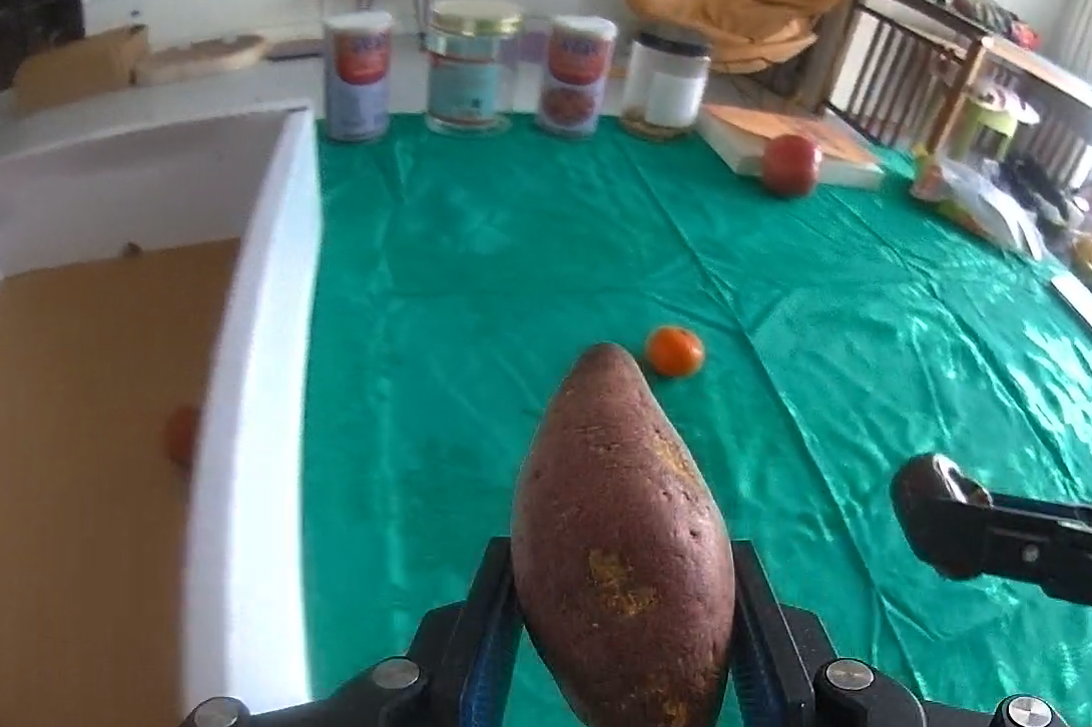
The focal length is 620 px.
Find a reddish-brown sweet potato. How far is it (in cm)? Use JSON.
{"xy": [621, 567], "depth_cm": 9.0}
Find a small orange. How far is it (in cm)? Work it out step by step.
Location: (676, 349)
Opposite edges: (642, 349), (706, 357)
Span in pixels = sqrt((706 - 642)**2 + (357 - 349)**2) = 64 px
Real span ~ 3.9 cm
Distance from the camera = focal length * real span / span in pixels = 620 * 3.9 / 64 = 37.8 cm
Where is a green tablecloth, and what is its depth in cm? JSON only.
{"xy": [526, 296], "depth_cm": 40.7}
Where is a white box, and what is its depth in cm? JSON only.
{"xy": [245, 437], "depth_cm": 18.2}
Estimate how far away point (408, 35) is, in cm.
228.9
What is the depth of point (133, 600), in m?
0.20
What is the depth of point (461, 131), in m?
0.56
